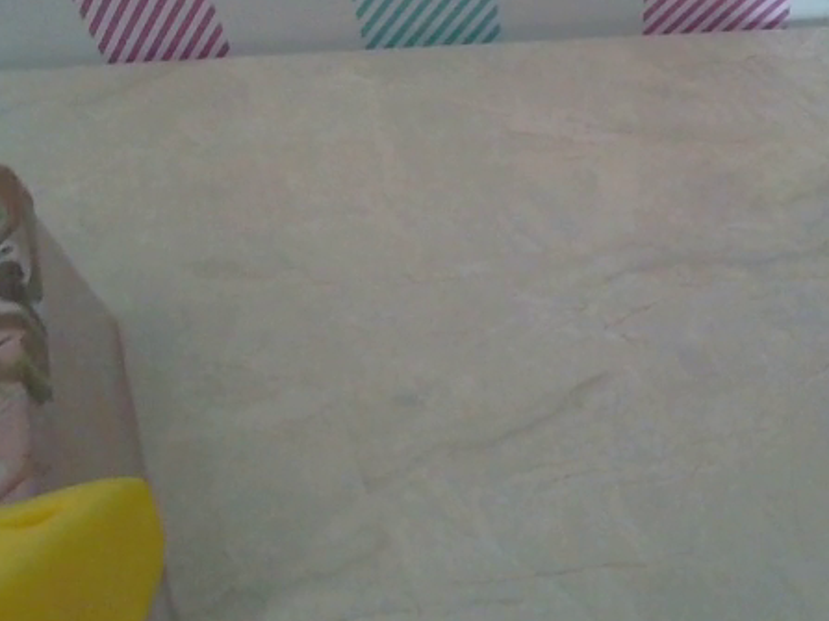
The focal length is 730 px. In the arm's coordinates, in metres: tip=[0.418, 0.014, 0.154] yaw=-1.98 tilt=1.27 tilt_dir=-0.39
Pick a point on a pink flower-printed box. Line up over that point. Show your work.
Pink flower-printed box: pixel (30, 414)
Spot straight below the gripper: below the image
Error right in the image: about -0.126 m
Error up in the image: about 0.057 m
Image right, in the arm's axes = (cos(yaw), sin(yaw)) = (cos(-1.98), sin(-1.98)) = (-0.398, -0.917)
Image up, in the arm's axes = (-sin(yaw), cos(yaw)) = (0.917, -0.398)
Move = error right * image right + error up * image up = -0.126 * (-0.398, -0.917) + 0.057 * (0.917, -0.398) = (0.102, 0.093) m
New position = tip + move = (0.418, 0.014) + (0.102, 0.093) = (0.520, 0.107) m
Distance to move = sqrt(0.102^2 + 0.093^2) = 0.138 m
Already lined up (within 0.02 m)? 0.138 >= 0.02, so no
